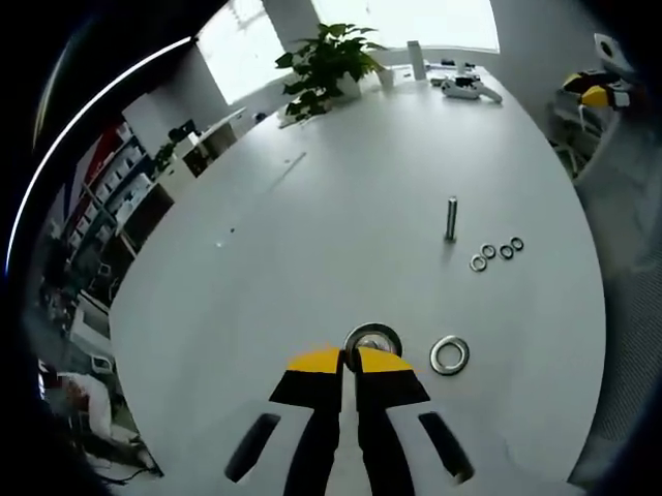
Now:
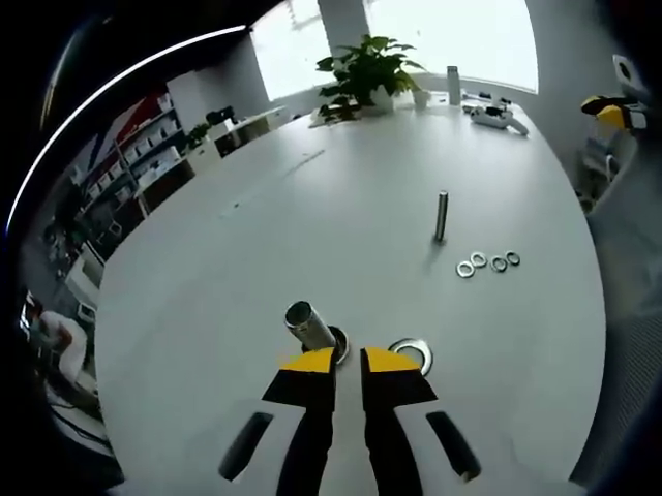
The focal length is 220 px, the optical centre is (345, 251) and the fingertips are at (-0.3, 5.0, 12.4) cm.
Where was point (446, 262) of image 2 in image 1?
[459, 259]
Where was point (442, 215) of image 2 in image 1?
[452, 217]
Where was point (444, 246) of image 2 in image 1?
[455, 243]
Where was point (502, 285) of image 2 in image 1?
[512, 273]
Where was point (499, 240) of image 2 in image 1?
[501, 226]
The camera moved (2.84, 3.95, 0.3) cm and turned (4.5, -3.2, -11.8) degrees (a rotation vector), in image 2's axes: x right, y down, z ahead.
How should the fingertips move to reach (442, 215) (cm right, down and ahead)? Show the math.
In image 1: (452, 217)
Lens distortion: small
Corrected for the turn = (452, 217) rotated by (-4.5, 3.2, 11.8) degrees = (470, 258)
Parallax in y = 258 - 215 = 43 px
Pixels from centre = 258 - 251 = 7 px
Depth = (focal length * move down - pixels from centre * move ahead) / parallax = (220 * 3.95 - 7 * 0.3) / 43 = (869 - 2.1) / 43 = 866.9 / 43 = 20.2 cm
Right of the camera ~ 9.7 cm
Down from the camera ~ -3.6 cm
Offset = (right, down, depth) - fingertips = (9.7, -3.6, 20.2) - (-0.3, 5.0, 12.4) = (10.0, -8.6, 7.8) cm
Is that point where the fingertips would close? no
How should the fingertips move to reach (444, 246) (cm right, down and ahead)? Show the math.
In image 1: (455, 243)
Lens distortion: small
Corrected for the turn = (455, 243) rotated by (-4.5, 3.2, 11.8) degrees = (469, 285)
Parallax in y = 285 - 246 = 39 px
Pixels from centre = 285 - 251 = 34 px
Depth = (focal length * move down - pixels from centre * move ahead) / parallax = (220 * 3.95 - 34 * 0.3) / 39 = (869 - 10.2) / 39 = 858.8 / 39 = 22.0 cm
Right of the camera ~ 10.7 cm
Down from the camera ~ -0.5 cm
Offset = (right, down, depth) - fingertips = (10.7, -0.5, 22.0) - (-0.3, 5.0, 12.4) = (11.0, -5.5, 9.6) cm
Is that point where the fingertips would close? no
